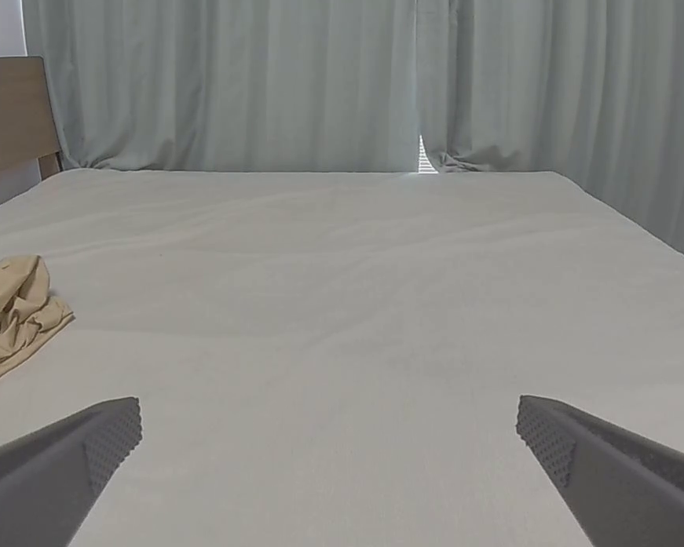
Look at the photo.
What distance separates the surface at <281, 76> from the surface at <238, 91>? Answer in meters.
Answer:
0.171 m.
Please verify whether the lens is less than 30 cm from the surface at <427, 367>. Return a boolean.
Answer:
False
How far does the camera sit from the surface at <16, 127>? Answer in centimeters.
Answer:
115.1 cm.
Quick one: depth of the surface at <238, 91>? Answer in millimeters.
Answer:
1328 mm.
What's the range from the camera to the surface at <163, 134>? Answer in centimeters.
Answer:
136.6 cm.
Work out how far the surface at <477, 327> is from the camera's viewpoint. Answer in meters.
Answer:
0.602 m.
